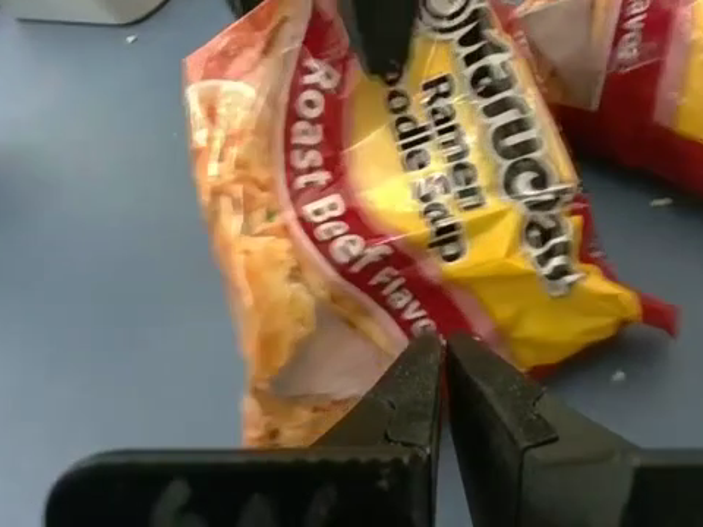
In the actual world, the spot at pixel 59,395 is how far from the spot at pixel 696,101?
A) 0.326 m
B) 0.219 m
B
does the spot at pixel 59,395 exceed 0.32 m in distance from the camera
A) No
B) Yes
A
How far does the camera sit from the spot at pixel 696,101?
A) 0.197 m
B) 0.061 m
C) 0.034 m
D) 0.110 m
D
Looking at this photo, what's the depth of the spot at pixel 561,227?
A) 0.013 m
B) 0.101 m
C) 0.026 m
D) 0.052 m
B
Which is nearer in depth, the spot at pixel 568,294 or the spot at pixel 62,415?
A) the spot at pixel 62,415
B) the spot at pixel 568,294
B
